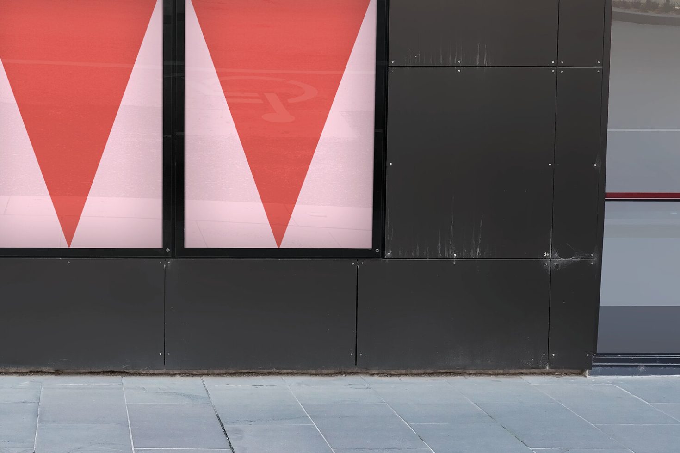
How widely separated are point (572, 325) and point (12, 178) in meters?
4.61

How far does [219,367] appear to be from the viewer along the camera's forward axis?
6.30 m

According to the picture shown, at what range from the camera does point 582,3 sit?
6242mm

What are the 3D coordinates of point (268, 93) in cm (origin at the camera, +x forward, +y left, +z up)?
(624, 57, 105)

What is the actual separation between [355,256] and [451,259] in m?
0.78

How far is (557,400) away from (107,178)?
3828 millimetres

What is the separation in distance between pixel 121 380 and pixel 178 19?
2.81 m

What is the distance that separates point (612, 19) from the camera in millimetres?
6383

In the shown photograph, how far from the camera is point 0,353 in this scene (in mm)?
6117

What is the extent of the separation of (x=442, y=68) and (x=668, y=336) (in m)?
3.06

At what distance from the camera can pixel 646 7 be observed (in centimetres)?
642

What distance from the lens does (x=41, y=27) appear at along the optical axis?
6.06 metres

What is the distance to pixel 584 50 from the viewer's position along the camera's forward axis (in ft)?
20.6

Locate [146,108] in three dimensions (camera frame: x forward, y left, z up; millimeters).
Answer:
(6133, 1496, 910)

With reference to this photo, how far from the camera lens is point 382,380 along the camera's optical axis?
6.34 meters

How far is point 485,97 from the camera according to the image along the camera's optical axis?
20.6ft

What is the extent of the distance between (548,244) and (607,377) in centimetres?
125

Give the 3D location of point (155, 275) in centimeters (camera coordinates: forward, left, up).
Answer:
(619, 144, -38)
